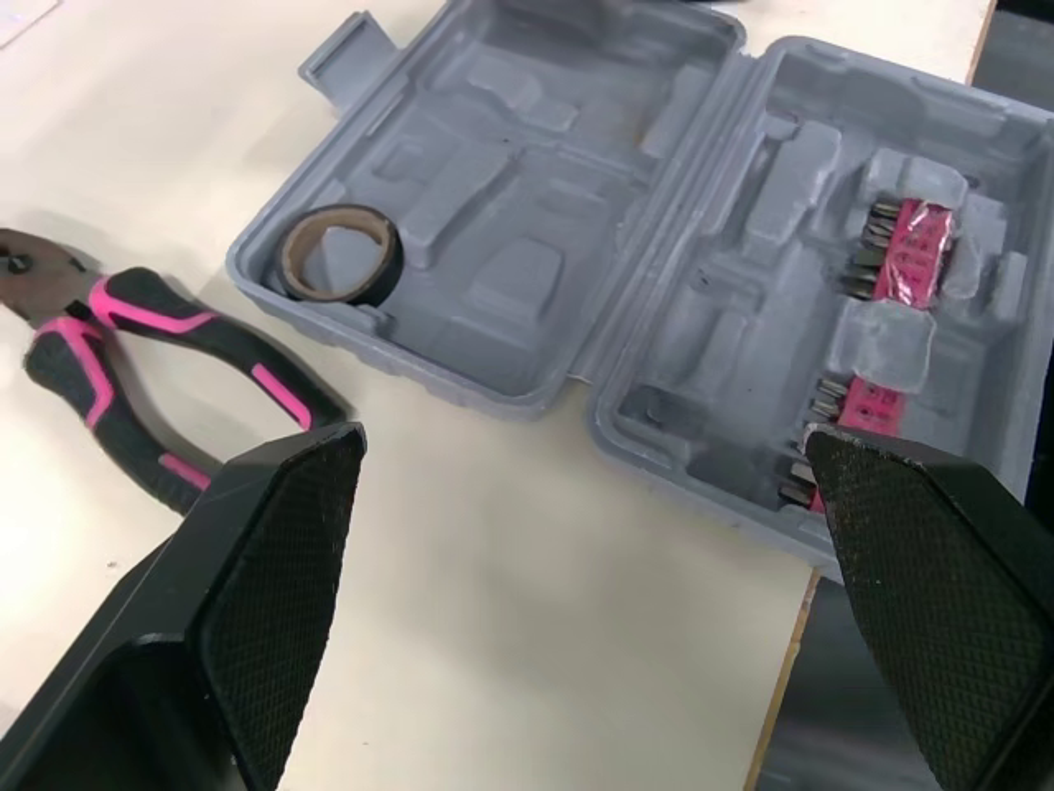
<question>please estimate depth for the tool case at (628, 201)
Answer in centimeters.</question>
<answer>23.3 centimeters.</answer>
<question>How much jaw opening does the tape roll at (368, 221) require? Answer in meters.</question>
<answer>0.042 meters.</answer>
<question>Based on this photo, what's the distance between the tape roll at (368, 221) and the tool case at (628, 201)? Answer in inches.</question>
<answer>3.7 inches.</answer>
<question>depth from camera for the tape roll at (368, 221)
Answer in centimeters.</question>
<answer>22.5 centimeters.</answer>
